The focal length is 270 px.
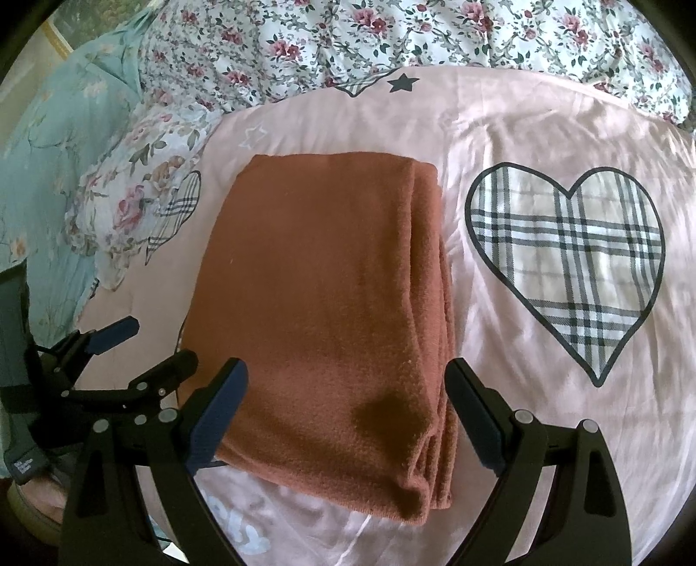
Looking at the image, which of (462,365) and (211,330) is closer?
(462,365)

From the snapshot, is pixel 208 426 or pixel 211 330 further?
pixel 211 330

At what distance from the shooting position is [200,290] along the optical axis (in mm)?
231

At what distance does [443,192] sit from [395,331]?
0.150m

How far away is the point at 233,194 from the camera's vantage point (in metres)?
0.277

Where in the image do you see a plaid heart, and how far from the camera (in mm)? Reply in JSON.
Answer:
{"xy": [565, 257], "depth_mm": 161}

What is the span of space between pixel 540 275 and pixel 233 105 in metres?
0.606

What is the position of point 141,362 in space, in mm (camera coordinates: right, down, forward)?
(-292, 108, 289)

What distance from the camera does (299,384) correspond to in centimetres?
16.6

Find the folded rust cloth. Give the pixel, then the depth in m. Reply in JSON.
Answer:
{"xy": [330, 314], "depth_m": 0.176}

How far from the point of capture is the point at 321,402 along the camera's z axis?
6.23 inches

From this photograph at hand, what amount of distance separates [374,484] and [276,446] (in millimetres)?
69

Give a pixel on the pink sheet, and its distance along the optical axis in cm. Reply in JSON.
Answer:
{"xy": [543, 131], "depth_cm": 19.1}

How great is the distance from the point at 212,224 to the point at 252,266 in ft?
0.591

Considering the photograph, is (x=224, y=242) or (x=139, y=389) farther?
(x=224, y=242)

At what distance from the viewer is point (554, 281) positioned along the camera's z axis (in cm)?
16.0

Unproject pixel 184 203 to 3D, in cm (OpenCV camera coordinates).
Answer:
(-29.2, -15.1, 40.4)

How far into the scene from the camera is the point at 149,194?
0.436m

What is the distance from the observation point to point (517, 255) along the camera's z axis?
0.605ft

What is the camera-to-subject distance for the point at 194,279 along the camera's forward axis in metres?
0.312
